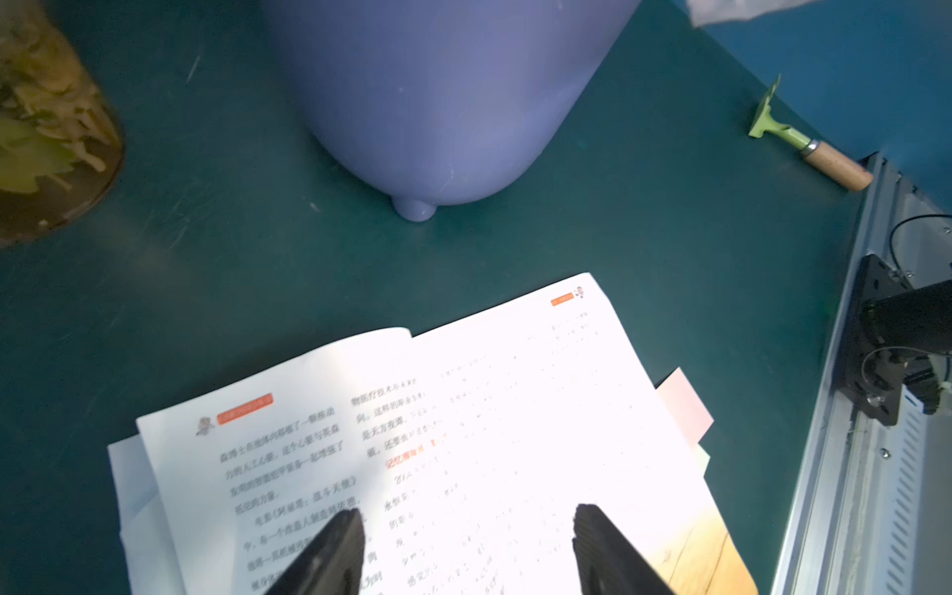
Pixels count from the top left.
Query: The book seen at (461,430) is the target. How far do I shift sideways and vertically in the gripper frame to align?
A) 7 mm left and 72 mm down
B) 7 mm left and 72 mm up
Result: A) 7 mm left and 72 mm down
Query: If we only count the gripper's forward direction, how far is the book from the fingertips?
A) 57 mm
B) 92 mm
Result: B) 92 mm
